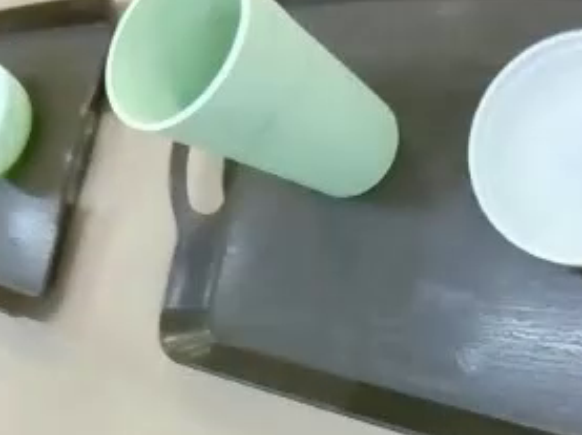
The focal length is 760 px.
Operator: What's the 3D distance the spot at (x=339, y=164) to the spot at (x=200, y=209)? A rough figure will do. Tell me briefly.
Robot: Around 6 in.
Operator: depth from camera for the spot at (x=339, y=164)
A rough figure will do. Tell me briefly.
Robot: Somewhere near 16 in.
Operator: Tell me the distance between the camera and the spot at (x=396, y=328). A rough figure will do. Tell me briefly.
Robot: Estimated at 17 in.
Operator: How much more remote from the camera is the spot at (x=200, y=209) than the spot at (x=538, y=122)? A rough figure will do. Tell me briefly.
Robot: Looks like 6 in.
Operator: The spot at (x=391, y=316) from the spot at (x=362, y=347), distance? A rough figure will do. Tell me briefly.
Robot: It's about 1 in.
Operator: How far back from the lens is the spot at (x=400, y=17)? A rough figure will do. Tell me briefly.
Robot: Somewhere near 19 in.
